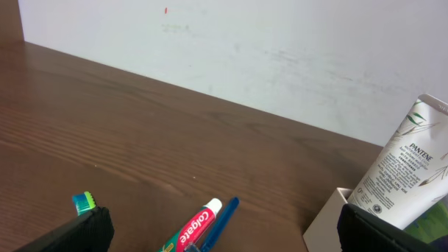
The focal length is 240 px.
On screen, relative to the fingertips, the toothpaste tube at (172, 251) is lower.
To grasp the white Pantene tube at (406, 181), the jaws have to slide right.
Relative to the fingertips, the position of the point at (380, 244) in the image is lower.
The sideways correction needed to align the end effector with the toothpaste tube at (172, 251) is 46 mm left.
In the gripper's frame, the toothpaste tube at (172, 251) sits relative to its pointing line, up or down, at 137 mm down.
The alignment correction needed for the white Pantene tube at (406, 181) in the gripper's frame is 162 mm right and 55 mm down.
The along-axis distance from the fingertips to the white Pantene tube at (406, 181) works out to 94 mm.
